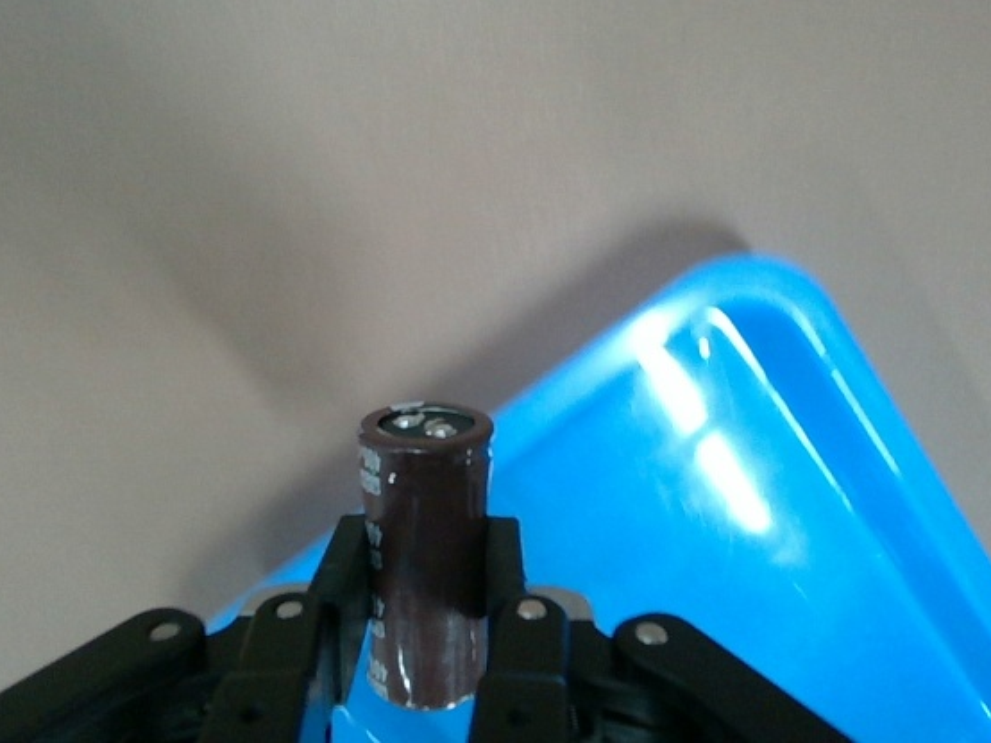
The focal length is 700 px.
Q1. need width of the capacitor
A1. Probably around 0.9 in.

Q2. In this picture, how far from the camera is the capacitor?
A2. It's roughly 5.4 in from the lens.

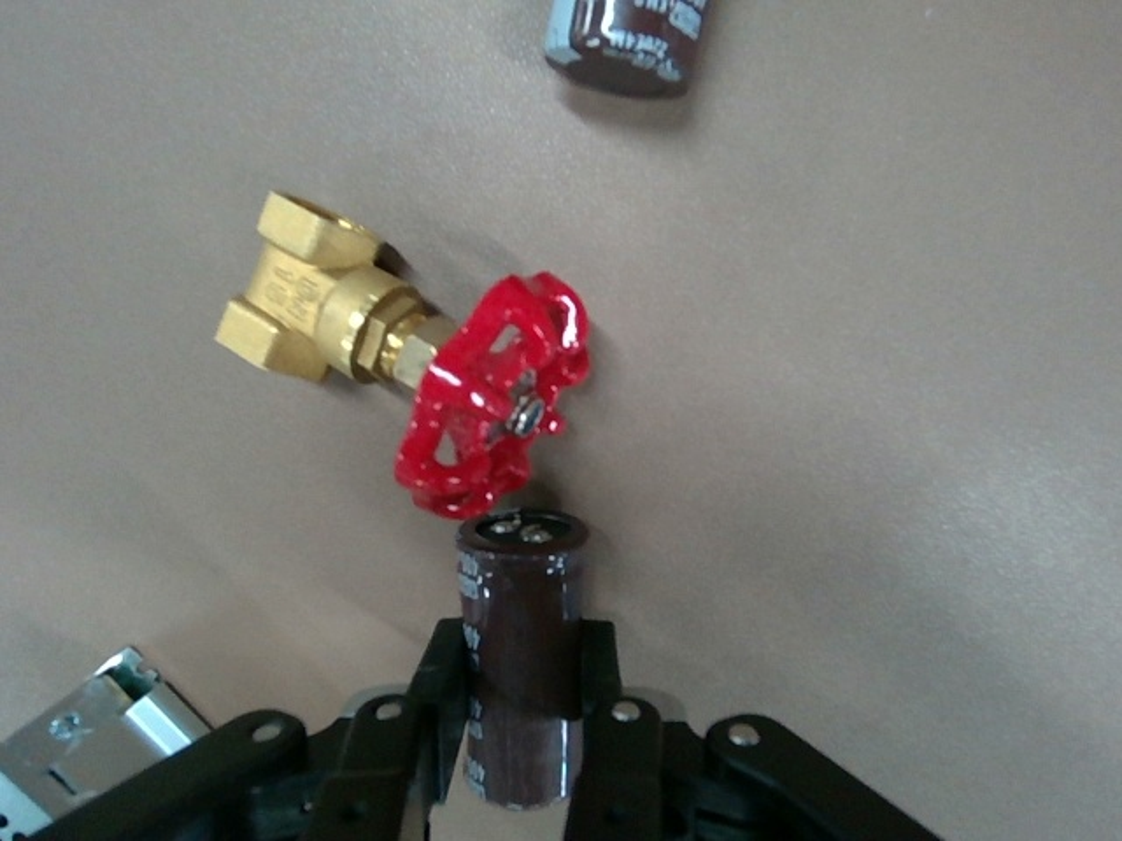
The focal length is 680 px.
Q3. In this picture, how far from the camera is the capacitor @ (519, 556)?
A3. It's roughly 5.4 in from the lens.

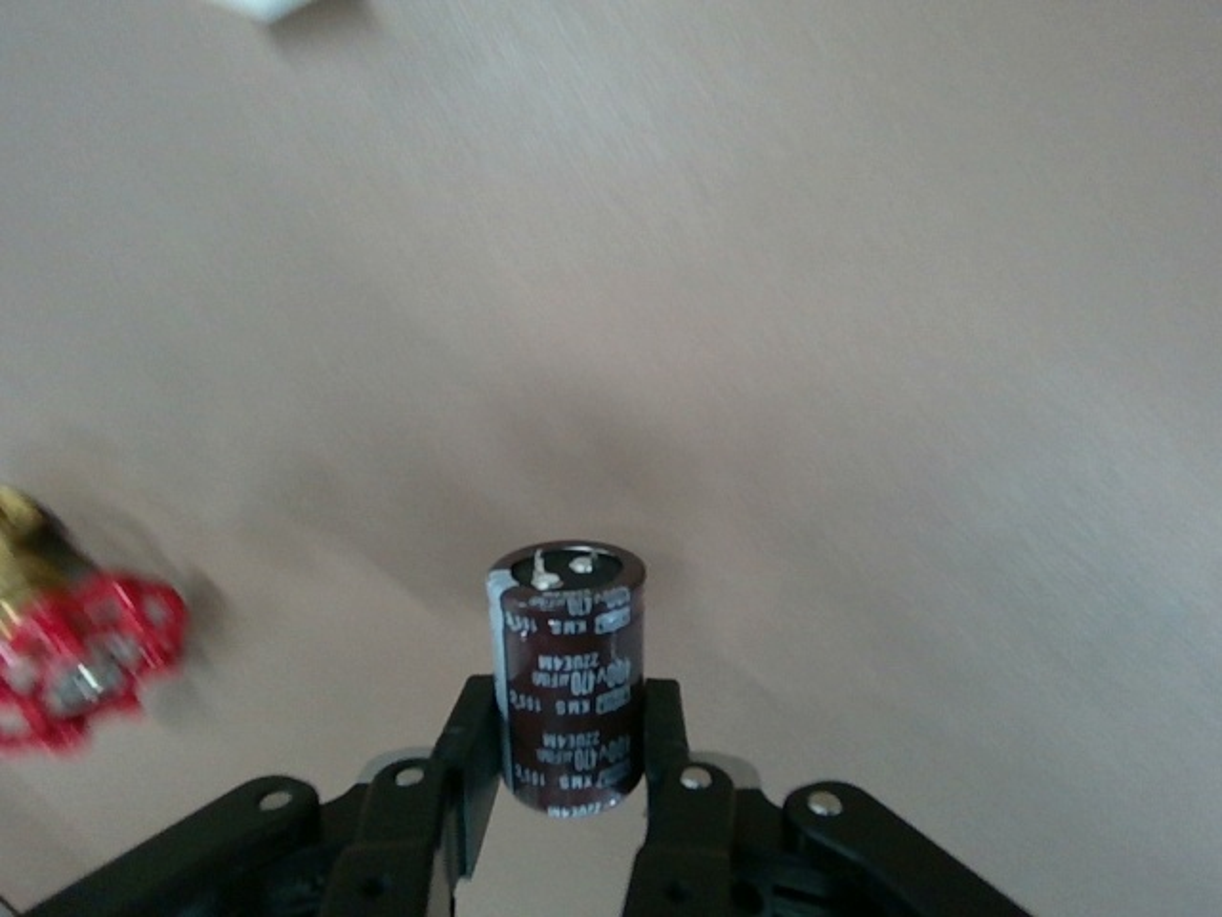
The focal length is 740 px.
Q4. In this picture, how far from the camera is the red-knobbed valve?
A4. It's roughly 6.9 in from the lens.

